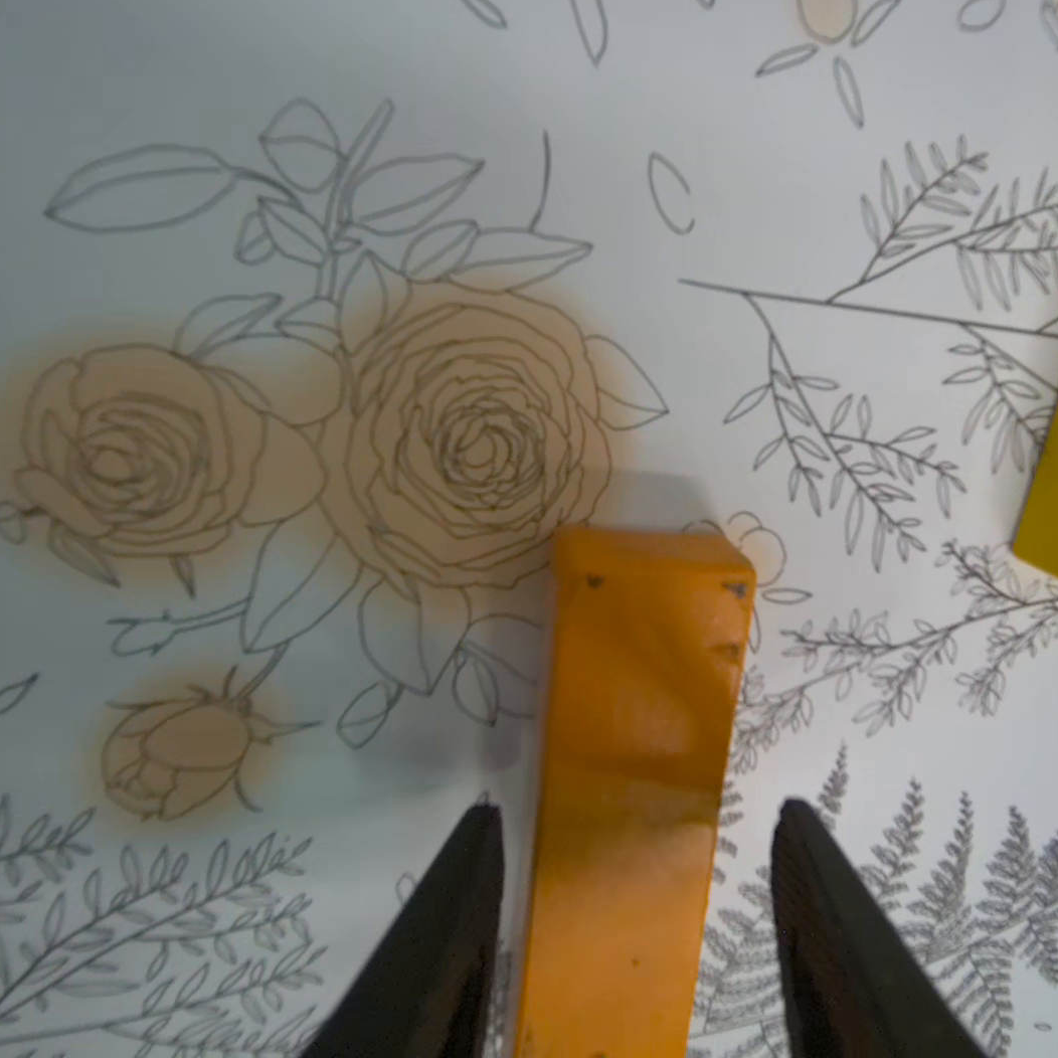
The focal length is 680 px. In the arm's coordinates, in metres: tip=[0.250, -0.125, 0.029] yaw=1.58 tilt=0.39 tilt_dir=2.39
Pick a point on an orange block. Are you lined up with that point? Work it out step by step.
Orange block: pixel (639, 667)
Going straight down, the gripper lands at: (625, 830)
Error right in the picture ≈ 0.002 m
Error up in the picture ≈ 0.024 m
Picture right, in the arm's axes = (cos(yaw), sin(yaw)) = (cos(1.58), sin(1.58)) = (-0.009, 1.000)
Picture up, in the arm's axes = (-sin(yaw), cos(yaw)) = (-1.000, -0.009)
Move = error right · picture right + error up · picture up = 0.002 · (-0.009, 1.000) + 0.024 · (-1.000, -0.009) = (-0.024, 0.002) m
Goal = tip + move = (0.250, -0.125) + (-0.024, 0.002) = (0.226, -0.123) m
Distance to move = √((-0.024)² + 0.002²) = 0.024 m
Lined up (within 0.02 m)? 0.024 ≥ 0.02, so no
